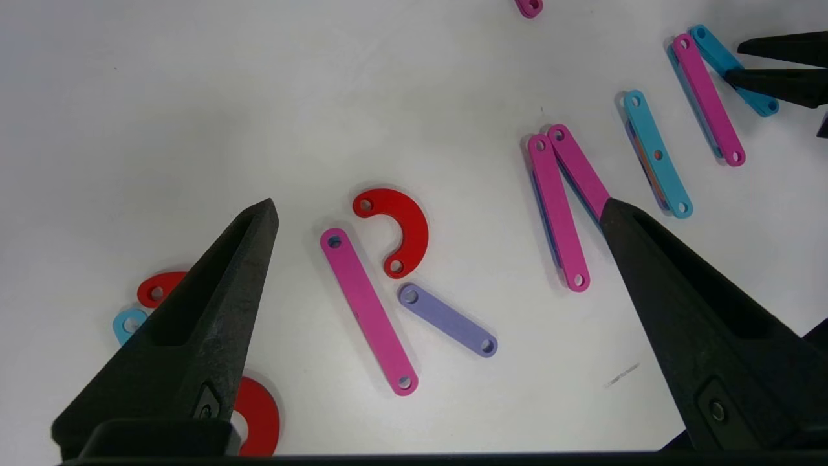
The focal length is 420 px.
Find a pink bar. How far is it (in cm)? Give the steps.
Position in the image: (337, 248)
Endpoints: (328, 230), (409, 393)
Span in pixels = sqrt((409 - 328)**2 + (393 - 230)**2) = 182 px
Real span ~ 13.2 cm
Depth = focal length * real span / span in pixels = 420 * 13.2 / 182 = 30.5 cm
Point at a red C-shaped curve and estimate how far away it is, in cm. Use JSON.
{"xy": [383, 201], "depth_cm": 30.9}
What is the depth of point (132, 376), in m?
0.07
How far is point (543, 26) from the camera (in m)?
0.35
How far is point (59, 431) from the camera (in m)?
0.06
